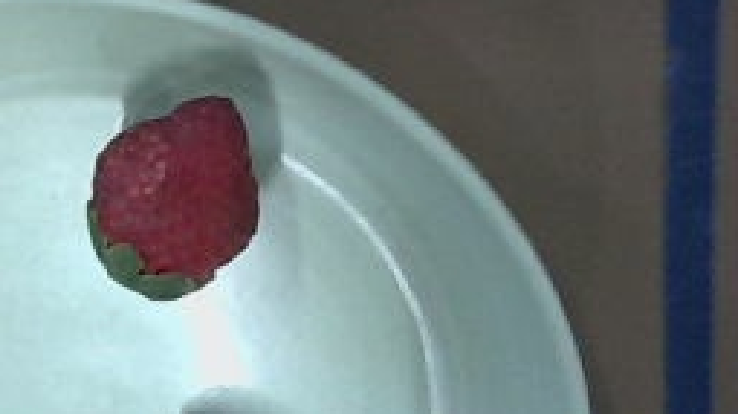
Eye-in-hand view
Work out how far the strawberry at (175, 209) is from the camera's viewpoint. Measure in centimetres. Use a full sentence. -> The camera is separated from the strawberry at (175, 209) by 23.8cm.
the strawberry at (175, 209), width
Measure in centimetres. Use a full sentence. -> Side to side, the width of the strawberry at (175, 209) is about 3.1cm.
